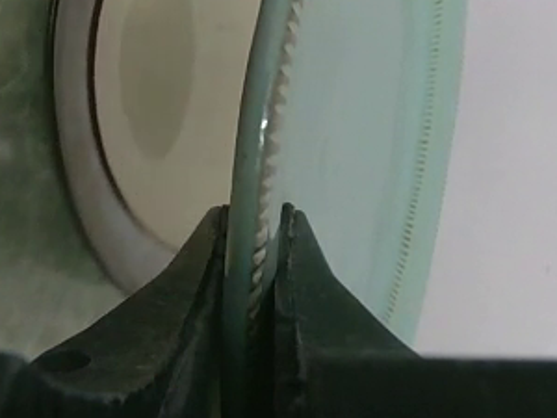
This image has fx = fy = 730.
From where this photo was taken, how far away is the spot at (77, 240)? 27 centimetres
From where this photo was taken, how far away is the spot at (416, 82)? 22 centimetres
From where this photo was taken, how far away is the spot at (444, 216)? 44 centimetres
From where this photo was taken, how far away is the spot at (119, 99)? 24 centimetres
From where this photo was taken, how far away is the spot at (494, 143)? 42 centimetres
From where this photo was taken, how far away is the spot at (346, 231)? 21 centimetres
